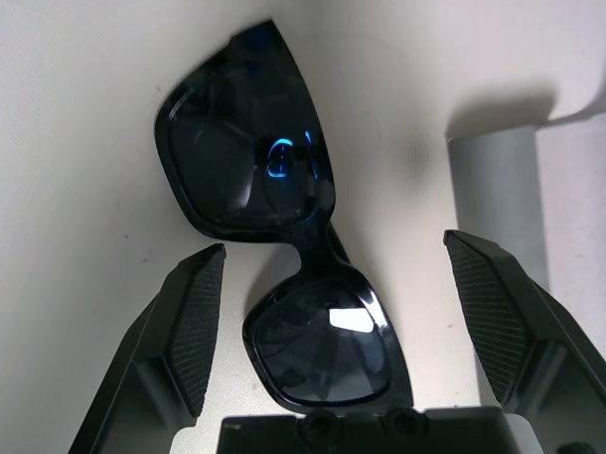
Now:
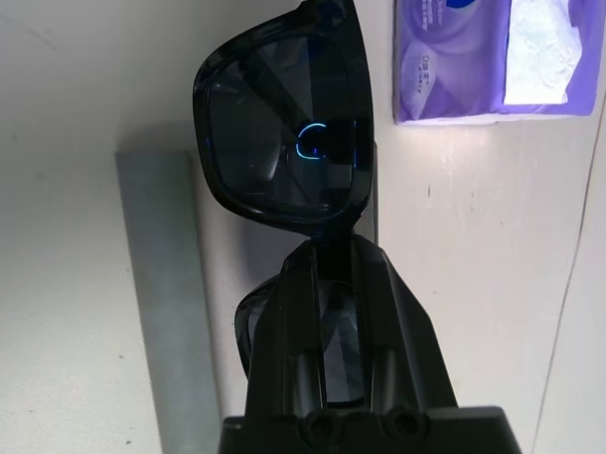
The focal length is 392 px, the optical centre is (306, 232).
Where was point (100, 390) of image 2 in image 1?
[437, 378]
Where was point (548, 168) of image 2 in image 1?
out of view
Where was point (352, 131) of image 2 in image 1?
moved
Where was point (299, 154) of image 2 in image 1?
moved
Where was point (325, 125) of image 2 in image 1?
moved
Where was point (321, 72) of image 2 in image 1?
moved
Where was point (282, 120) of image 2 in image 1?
moved
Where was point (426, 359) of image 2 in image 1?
on the gripper
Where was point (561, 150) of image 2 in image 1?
out of view
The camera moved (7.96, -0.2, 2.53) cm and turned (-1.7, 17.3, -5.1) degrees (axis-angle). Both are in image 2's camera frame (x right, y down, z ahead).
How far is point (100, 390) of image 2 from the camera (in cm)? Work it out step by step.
Match in image 1: (437, 378)
Lens distortion: small
Corrected for the turn = (437, 378) rotated by (1.7, -17.3, 5.1) degrees = (302, 364)
Shift in x = 302 - 100 = 202 px
Pixels from centre = 302 - 306 = -4 px
Depth = (focal length · move right - pixels from centre · move ahead) / shift = (392 · 7.96 - (-4) · 2.53) / 202 = (3120.32 - (-10.12)) / 202 = 3130.44 / 202 = 15.5 cm
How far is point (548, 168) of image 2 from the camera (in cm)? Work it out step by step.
Match in image 1: out of view, so can't triangulate
Depth by eye ≈ 28.1 cm
